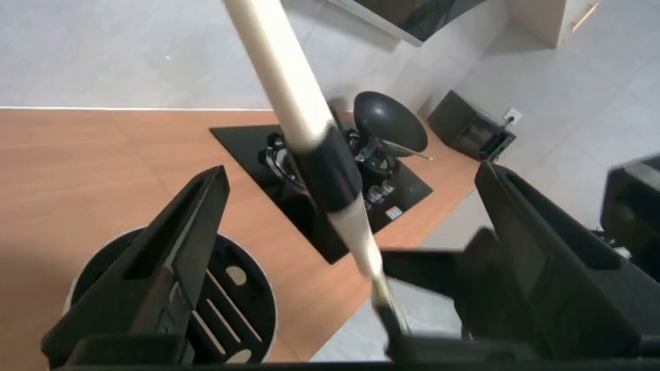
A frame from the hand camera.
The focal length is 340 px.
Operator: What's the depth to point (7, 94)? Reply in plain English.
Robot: The camera is 510 mm from point (7, 94).
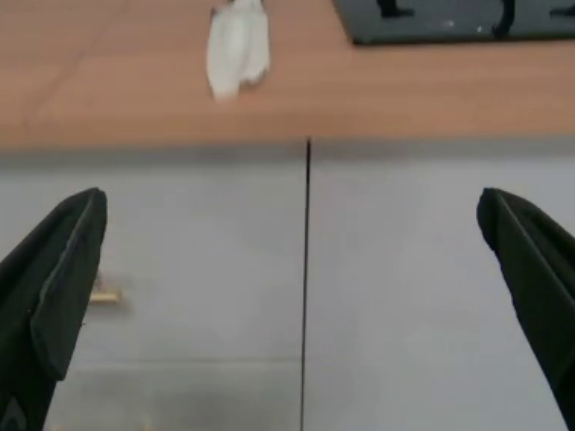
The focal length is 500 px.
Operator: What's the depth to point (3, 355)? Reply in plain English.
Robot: The camera is 75 mm from point (3, 355).
